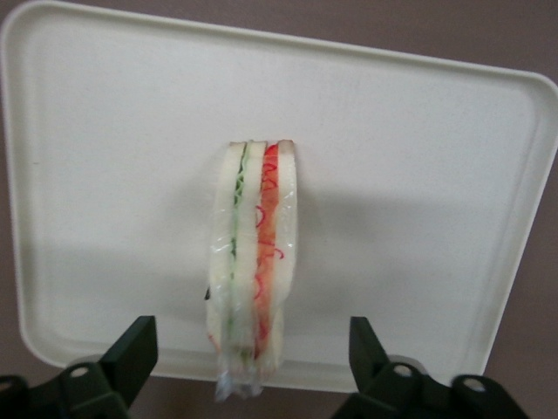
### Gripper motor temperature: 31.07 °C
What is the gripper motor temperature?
The gripper motor temperature is 31.07 °C.

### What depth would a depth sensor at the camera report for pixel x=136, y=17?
8.4 in

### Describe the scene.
A sandwich in clear plastic wrap sits on a large off-white tray with rounded corners. The tray rests on a brownish surface, and two black gripper fingers show at the bottom edge.

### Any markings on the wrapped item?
It shows lengthwise stripes of white, green and red-orange, with some thin red squiggles.

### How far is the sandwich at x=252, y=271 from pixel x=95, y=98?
6.4 in

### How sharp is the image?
Slightly soft and blurry

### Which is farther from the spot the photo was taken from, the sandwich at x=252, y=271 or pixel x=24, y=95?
pixel x=24, y=95

